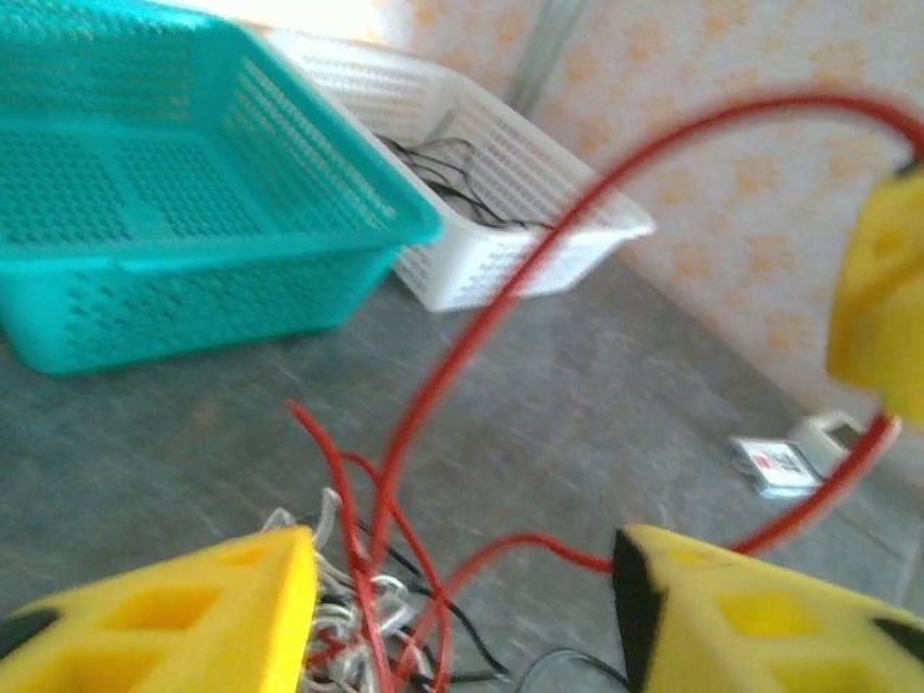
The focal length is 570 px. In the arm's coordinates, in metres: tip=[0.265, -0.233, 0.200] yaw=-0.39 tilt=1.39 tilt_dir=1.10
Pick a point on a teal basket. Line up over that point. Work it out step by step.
Teal basket: at (194, 205)
Where the gripper would land: below the image
Error right in the image ≈ -0.164 m
Error up in the image ≈ 0.379 m
Image right, in the arm's axes = (cos(yaw), sin(yaw)) = (cos(-0.39), sin(-0.39)) = (0.925, -0.380)
Image up, in the arm's axes = (-sin(yaw), cos(yaw)) = (0.380, 0.925)
Move = error right * image right + error up * image up = -0.164 * (0.925, -0.380) + 0.379 * (0.380, 0.925) = (-0.008, 0.413) m
Goal = tip + move = (0.265, -0.233) + (-0.008, 0.413) = (0.257, 0.180) m
Length of the move = sqrt((-0.008)^2 + 0.413^2) = 0.413 m
Lined up before moving (within 0.02 m)? 0.413 >= 0.02, so no
